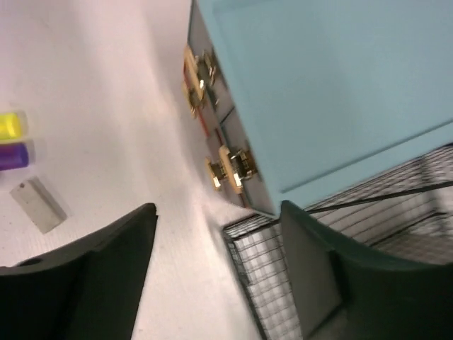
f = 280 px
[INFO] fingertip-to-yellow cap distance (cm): 25.4
